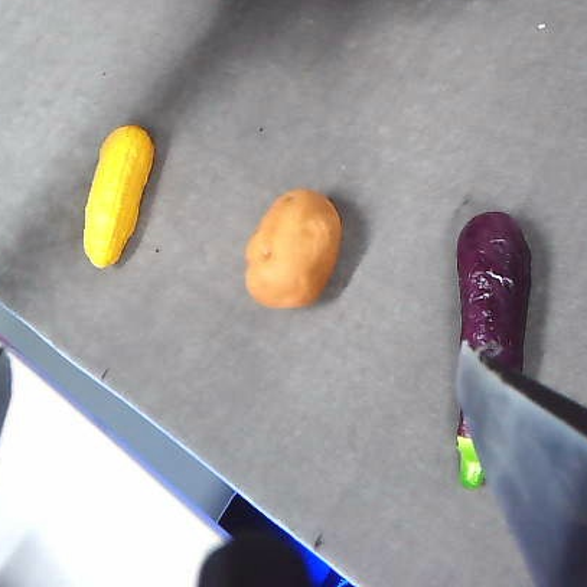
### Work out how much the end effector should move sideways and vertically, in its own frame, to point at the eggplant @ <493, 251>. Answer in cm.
15.5 right, 8.0 down

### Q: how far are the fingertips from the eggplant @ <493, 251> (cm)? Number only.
31.0

